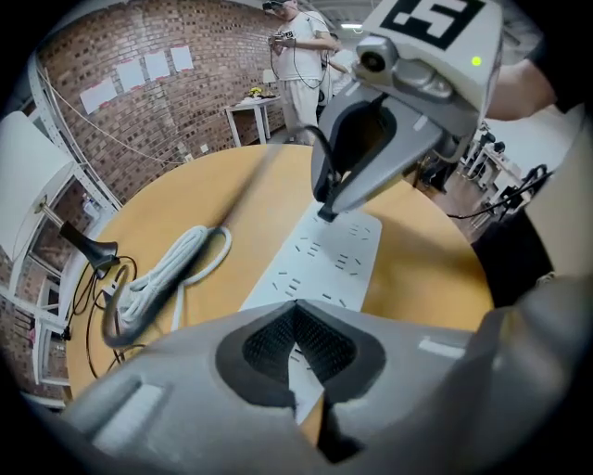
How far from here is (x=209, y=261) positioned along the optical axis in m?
0.164

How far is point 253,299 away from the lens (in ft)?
0.375

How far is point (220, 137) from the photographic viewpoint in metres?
1.546

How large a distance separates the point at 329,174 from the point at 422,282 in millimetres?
167

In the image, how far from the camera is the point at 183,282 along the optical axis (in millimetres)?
140

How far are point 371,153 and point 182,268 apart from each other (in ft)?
0.795

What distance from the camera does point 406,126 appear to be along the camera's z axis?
64mm

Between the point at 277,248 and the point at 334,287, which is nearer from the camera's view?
the point at 334,287

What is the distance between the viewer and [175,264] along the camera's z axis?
0.139 metres

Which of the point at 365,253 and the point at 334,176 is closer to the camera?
the point at 334,176

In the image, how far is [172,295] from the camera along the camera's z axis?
0.447 ft

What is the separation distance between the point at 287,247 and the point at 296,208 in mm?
83

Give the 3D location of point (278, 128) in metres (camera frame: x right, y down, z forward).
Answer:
(-0.379, -2.242, 2.516)

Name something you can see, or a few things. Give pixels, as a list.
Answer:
- paper sheets [140, 73]
- black plug [326, 212]

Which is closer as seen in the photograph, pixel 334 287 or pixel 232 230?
pixel 334 287

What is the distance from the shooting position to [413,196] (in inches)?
8.63

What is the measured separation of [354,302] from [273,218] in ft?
0.483

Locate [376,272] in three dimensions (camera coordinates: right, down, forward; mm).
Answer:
(91, 43, 144)
